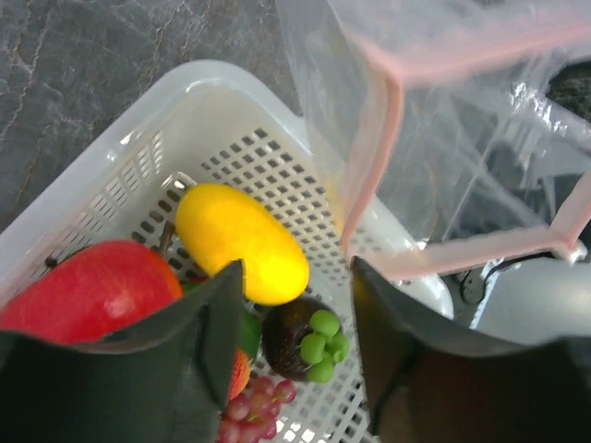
Along its longest axis, the food @ [224, 226] measures 10.4 centimetres.
To fit around the food @ [224, 226], the fingers should spread 5.4 centimetres.
The camera sees the white basket @ [208, 124] at a depth of 20.1 centimetres.
